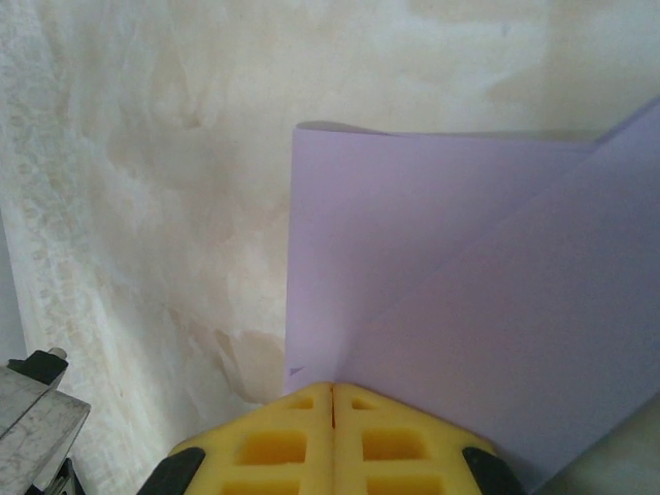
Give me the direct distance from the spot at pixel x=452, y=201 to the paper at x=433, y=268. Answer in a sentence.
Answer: Measured point to point, the spot at pixel x=452, y=201 and the paper at x=433, y=268 are 13 mm apart.
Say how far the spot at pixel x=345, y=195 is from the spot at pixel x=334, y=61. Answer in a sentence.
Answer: As the crow flies, the spot at pixel x=345, y=195 to the spot at pixel x=334, y=61 is 26 mm.
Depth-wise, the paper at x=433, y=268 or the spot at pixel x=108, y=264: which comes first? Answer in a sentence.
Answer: Looking at the paper at x=433, y=268 and the spot at pixel x=108, y=264, the camera sits closer to the paper at x=433, y=268.
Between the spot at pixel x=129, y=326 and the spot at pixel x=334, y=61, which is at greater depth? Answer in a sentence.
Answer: As for the spot at pixel x=129, y=326 and the spot at pixel x=334, y=61, the farther away is the spot at pixel x=129, y=326.
